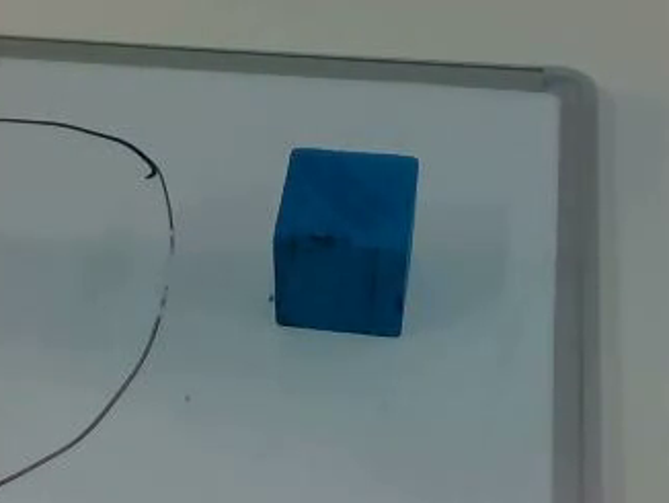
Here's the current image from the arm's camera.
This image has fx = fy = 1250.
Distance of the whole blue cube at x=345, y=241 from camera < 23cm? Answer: no
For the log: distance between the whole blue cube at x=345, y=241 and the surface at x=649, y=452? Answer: about 13.1cm
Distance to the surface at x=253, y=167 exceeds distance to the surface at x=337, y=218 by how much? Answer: about 9.7cm
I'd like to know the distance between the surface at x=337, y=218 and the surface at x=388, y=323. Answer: about 4.9cm
